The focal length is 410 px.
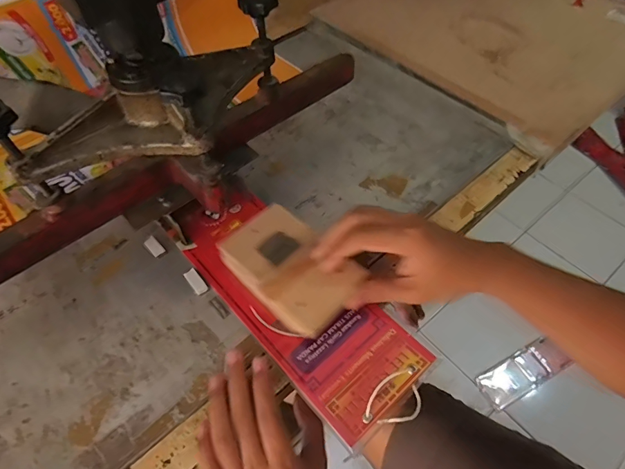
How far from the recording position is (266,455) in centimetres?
32.0

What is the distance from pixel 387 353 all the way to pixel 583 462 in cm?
118.2

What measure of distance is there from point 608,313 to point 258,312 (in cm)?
33.3

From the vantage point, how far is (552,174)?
1.737 meters

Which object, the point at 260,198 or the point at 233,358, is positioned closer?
the point at 233,358

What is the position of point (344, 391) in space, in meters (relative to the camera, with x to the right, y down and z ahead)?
(0.027, 0.132, 0.344)

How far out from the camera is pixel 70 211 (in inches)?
14.28

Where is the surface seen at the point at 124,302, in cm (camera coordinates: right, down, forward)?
(-18.7, 6.8, 40.6)

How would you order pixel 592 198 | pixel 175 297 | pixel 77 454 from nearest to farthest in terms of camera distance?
1. pixel 77 454
2. pixel 175 297
3. pixel 592 198

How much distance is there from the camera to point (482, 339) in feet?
4.194

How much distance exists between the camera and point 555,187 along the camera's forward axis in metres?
1.694

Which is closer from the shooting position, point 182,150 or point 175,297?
point 182,150

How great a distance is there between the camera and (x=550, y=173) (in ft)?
5.715

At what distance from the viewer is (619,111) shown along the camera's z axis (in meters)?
2.007

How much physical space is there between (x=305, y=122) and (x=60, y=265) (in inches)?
13.55

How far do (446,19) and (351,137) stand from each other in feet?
1.126

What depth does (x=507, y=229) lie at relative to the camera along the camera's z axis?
1596mm

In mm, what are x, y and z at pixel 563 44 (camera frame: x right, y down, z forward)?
(402, -303, 651)

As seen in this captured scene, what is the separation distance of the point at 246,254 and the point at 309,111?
0.903ft

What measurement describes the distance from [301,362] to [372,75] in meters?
0.457

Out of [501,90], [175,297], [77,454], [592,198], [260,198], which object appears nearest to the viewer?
[77,454]

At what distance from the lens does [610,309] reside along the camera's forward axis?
38.9cm

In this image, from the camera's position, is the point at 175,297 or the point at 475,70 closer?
the point at 175,297
